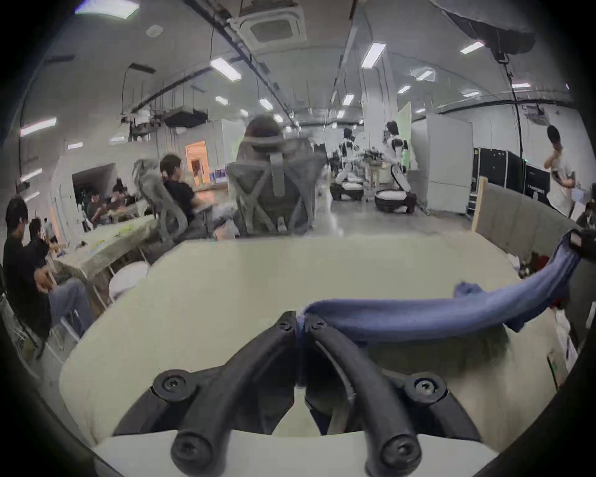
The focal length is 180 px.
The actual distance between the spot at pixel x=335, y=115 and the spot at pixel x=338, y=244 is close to 7.3 meters.
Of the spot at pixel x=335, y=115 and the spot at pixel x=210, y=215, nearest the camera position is the spot at pixel x=210, y=215.
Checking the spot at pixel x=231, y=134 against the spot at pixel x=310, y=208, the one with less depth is the spot at pixel x=310, y=208.
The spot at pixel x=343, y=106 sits 5.7 meters from the camera.
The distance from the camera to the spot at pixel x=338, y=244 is 0.9 meters.
